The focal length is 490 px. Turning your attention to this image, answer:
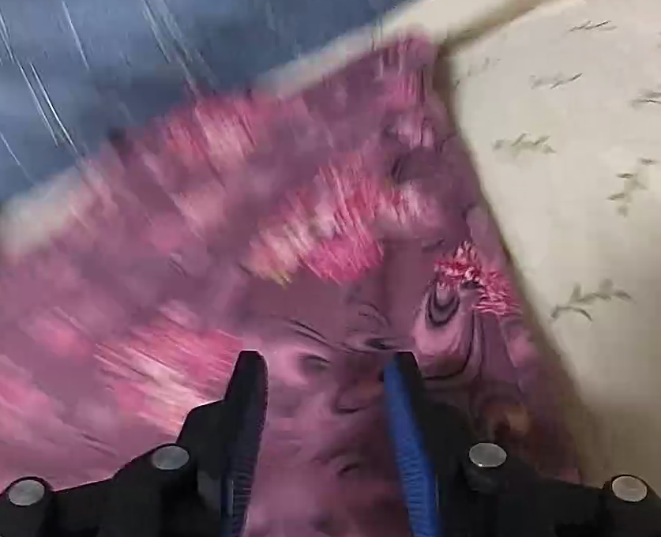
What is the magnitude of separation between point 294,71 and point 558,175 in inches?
9.01

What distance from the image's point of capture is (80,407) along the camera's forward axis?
0.700 feet

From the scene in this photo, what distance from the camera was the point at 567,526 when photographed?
0.226 ft

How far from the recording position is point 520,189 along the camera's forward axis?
0.600 feet

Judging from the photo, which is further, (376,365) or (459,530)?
(376,365)

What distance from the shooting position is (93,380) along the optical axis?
0.708 feet

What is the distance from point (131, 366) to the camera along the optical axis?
0.675 feet

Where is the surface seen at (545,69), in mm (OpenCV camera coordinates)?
(111, -101, 218)

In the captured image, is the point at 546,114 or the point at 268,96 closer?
the point at 546,114

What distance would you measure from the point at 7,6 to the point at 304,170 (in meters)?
0.361

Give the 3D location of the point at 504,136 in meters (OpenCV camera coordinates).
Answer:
(0.079, -0.059, 0.205)

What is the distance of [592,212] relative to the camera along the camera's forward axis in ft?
0.524

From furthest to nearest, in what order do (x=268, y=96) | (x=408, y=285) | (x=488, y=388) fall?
(x=268, y=96) > (x=408, y=285) > (x=488, y=388)

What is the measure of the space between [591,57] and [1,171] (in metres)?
0.534

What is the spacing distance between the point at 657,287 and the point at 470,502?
0.342ft

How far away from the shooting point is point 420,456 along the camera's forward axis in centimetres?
8.8

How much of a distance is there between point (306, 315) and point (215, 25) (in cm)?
25.4

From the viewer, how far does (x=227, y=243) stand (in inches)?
8.76

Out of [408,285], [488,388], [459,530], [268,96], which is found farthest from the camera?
[268,96]

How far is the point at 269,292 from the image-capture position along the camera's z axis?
19.0 cm

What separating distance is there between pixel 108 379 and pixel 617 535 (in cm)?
21.3

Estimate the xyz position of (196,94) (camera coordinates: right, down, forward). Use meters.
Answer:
(-0.107, -0.138, 0.362)

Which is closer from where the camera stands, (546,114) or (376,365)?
(376,365)
